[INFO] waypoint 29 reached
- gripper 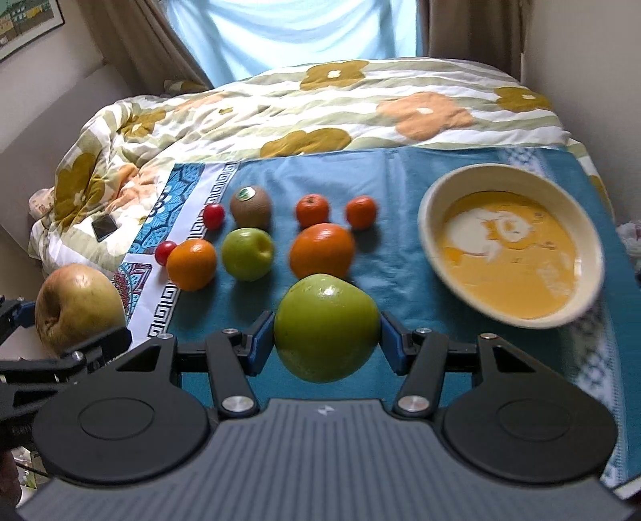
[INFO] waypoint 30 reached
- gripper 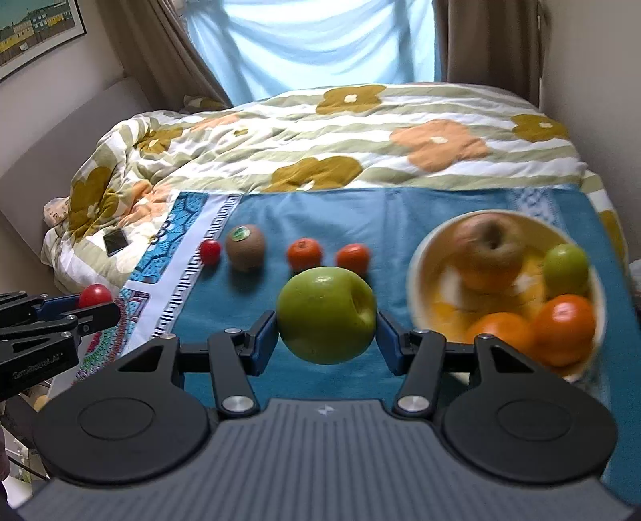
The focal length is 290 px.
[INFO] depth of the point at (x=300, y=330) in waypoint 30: 12.3cm.
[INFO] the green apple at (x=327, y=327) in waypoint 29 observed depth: 11.7cm.
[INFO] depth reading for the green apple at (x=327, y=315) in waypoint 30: 12.0cm.
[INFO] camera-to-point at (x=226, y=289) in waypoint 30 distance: 33.5cm.
